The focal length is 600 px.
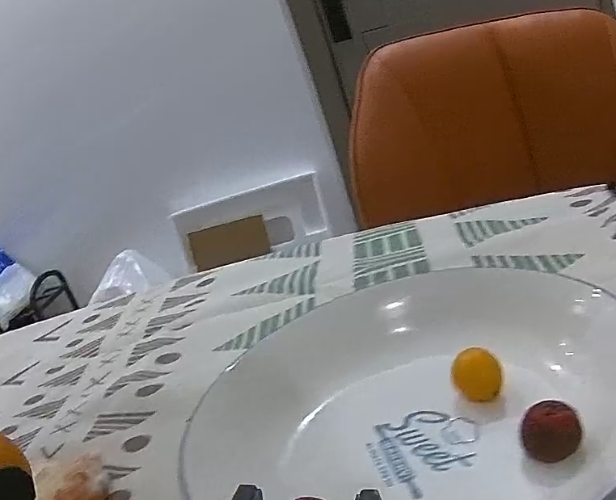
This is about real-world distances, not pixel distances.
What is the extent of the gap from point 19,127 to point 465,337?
6.287 feet

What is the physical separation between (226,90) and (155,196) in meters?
0.41

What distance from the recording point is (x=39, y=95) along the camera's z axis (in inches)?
70.80

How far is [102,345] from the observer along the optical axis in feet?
1.64

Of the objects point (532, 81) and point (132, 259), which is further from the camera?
point (132, 259)

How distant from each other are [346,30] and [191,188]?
0.67 m

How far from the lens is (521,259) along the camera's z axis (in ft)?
1.32

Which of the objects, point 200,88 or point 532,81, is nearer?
point 532,81

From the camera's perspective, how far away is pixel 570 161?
29.44 inches

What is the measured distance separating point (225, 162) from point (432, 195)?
1178 mm

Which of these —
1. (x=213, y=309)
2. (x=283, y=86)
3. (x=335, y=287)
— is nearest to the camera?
(x=335, y=287)

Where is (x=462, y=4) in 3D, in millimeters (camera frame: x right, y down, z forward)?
(421, -700, 1556)

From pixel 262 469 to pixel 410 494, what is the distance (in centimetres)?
7.0

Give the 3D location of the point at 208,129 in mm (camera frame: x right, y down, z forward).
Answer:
(-296, -367, 1781)

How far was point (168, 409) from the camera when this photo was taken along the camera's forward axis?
0.35 meters

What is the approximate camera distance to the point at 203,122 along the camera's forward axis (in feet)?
5.83

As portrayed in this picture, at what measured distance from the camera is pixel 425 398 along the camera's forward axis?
0.939ft

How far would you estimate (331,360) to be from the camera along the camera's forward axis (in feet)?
1.05

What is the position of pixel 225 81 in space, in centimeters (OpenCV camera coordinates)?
(-23.7, -50.1, 172.2)

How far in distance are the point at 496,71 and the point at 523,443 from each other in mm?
646

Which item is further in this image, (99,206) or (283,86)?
(99,206)

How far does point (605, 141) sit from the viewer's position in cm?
72.6

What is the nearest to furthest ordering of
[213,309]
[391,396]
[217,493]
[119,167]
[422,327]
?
[217,493] < [391,396] < [422,327] < [213,309] < [119,167]
